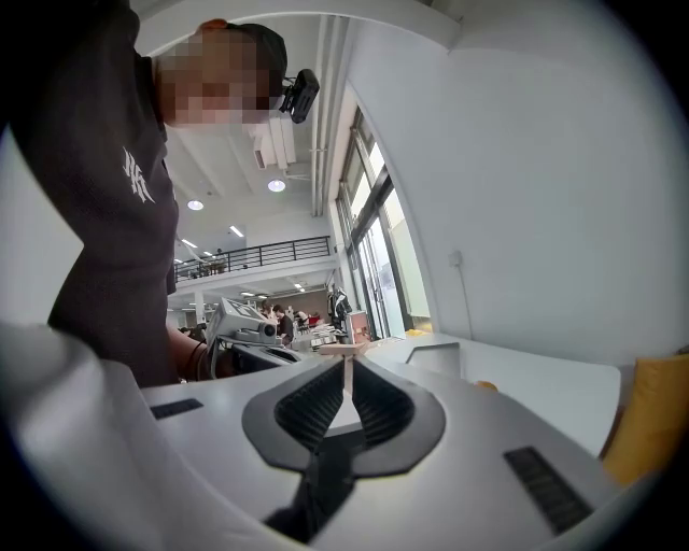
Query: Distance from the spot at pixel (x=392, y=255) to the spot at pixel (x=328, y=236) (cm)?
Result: 365.3
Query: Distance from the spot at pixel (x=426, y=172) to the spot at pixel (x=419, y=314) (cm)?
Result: 170.0
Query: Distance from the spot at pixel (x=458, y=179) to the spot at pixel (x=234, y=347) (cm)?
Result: 124.1
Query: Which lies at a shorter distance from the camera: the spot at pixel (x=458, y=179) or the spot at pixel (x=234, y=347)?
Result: spot at pixel (x=234, y=347)
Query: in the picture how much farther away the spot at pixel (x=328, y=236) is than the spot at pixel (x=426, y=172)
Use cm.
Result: 456.3
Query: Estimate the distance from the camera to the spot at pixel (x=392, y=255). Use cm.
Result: 237.6
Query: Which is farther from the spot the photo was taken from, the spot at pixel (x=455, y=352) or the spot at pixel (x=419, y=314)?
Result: spot at pixel (x=419, y=314)
